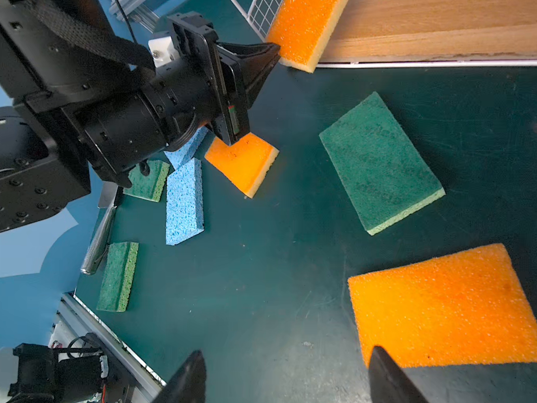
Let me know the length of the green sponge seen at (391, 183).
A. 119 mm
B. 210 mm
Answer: A. 119 mm
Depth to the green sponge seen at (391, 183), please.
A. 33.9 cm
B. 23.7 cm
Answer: B. 23.7 cm
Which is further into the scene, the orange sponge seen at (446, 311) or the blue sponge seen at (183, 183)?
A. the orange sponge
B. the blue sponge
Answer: B. the blue sponge
